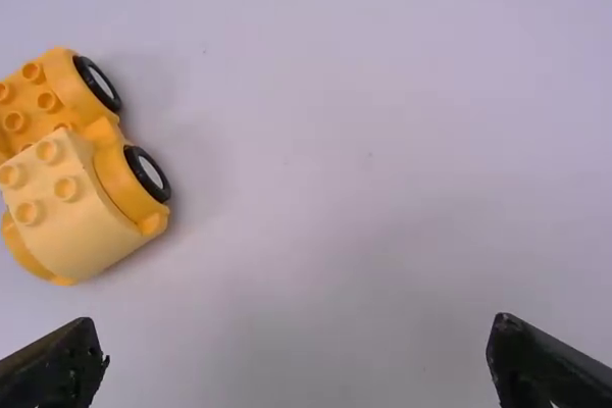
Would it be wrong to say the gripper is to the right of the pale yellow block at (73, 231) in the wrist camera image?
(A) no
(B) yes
A

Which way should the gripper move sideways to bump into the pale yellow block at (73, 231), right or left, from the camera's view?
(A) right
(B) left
B

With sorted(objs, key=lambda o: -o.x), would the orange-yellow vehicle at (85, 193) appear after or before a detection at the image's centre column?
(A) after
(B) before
A

